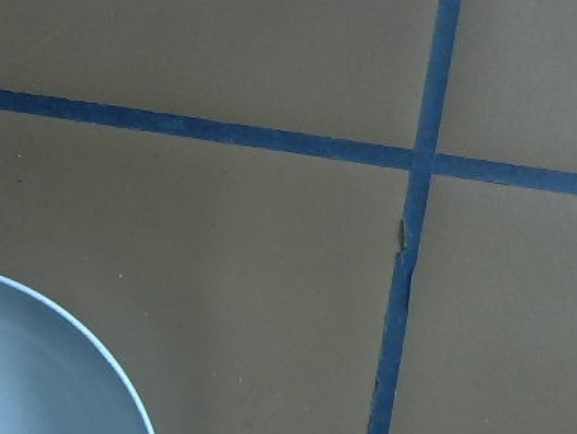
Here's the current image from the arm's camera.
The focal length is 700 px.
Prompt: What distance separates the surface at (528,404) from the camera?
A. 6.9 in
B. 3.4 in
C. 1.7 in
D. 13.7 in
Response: D

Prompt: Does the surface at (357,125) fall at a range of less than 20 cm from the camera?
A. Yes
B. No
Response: B

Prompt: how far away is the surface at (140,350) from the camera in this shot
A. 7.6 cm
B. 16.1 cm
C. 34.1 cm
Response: C

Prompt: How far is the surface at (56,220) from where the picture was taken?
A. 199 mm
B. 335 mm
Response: B

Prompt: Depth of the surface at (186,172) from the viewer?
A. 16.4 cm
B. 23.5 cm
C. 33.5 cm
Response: C

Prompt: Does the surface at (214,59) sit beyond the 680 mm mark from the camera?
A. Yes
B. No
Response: B

